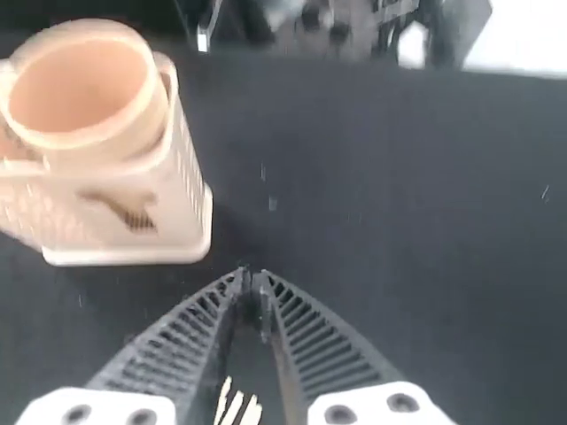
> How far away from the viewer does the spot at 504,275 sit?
About 32.2 centimeters.
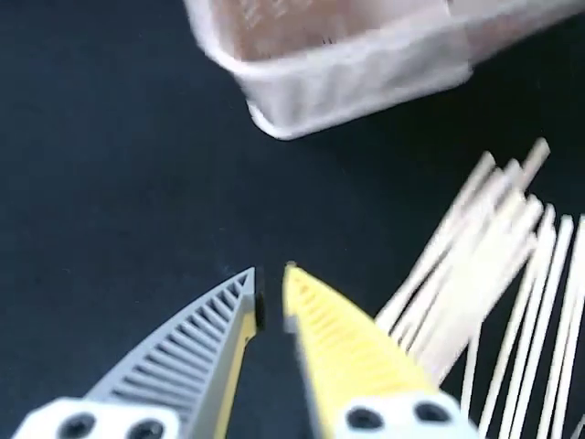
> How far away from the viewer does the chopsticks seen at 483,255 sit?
About 26.8 centimeters.
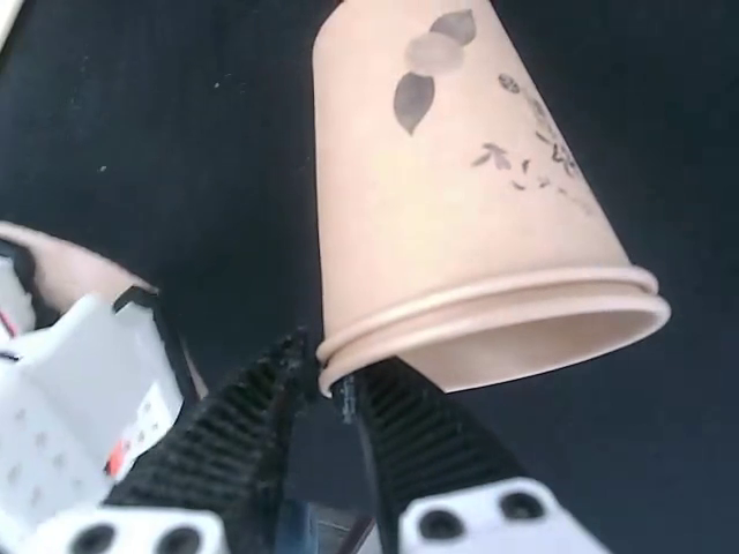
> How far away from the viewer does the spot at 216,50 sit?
About 16.4 centimeters.
